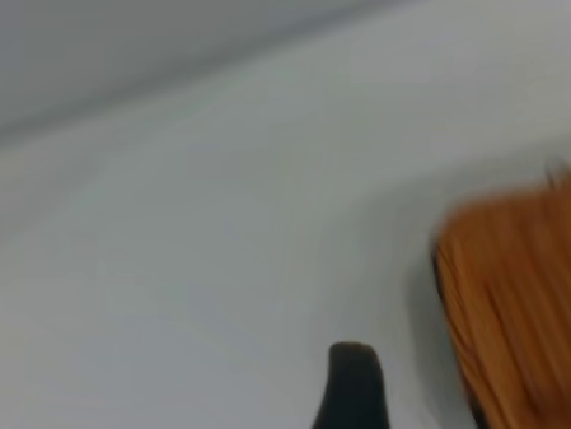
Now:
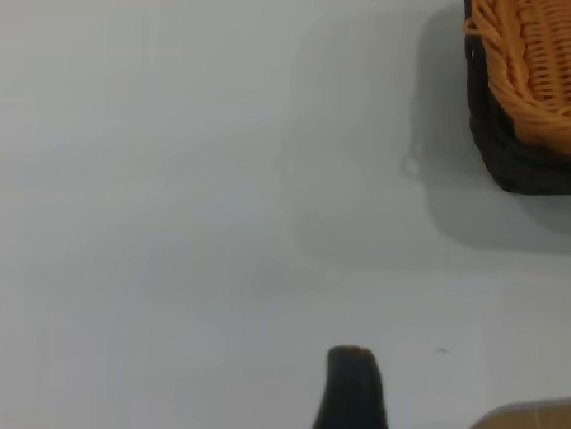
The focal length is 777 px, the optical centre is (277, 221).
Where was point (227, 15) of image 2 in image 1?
[241, 326]
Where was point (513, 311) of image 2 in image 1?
out of view
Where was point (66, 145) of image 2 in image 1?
out of view
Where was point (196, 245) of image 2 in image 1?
out of view
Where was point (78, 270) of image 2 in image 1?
out of view
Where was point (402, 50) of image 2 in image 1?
[396, 322]
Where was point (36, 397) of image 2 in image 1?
out of view
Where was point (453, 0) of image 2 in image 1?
[424, 262]
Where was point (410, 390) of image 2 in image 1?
out of view
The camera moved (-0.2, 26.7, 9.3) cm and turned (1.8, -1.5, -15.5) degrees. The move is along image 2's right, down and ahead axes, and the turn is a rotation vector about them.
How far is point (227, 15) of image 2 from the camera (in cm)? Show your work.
In image 1: (241, 326)
Lens distortion: small
Corrected for the turn = (241, 326) rotated by (-1.8, 1.5, 15.5) degrees = (231, 340)
Parallax in y = 340 - 15 = 325 px
Pixels from centre = 340 - 221 = 119 px
Depth = (focal length × move down - pixels from centre × move ahead) / parallax = (777 × 26.7 - 119 × 9.3) / 325 = (20745.9 - 1106.7) / 325 = 19639.2 / 325 = 60.4 cm
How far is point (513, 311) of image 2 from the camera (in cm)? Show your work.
In image 1: out of view, so can't triangulate
Depth by eye ≈ 49.8 cm
